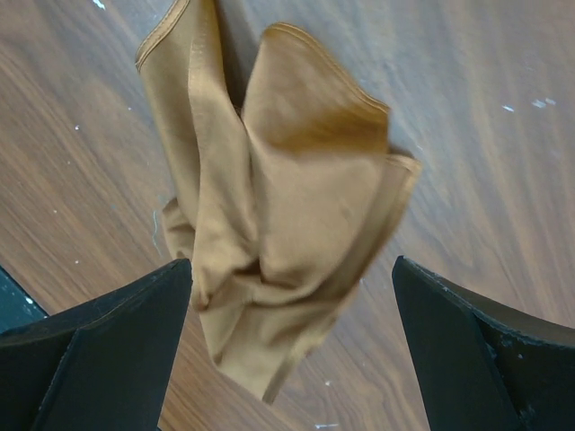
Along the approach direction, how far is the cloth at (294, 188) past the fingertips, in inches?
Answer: 2.5 inches
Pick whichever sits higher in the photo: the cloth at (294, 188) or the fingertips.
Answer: the cloth at (294, 188)
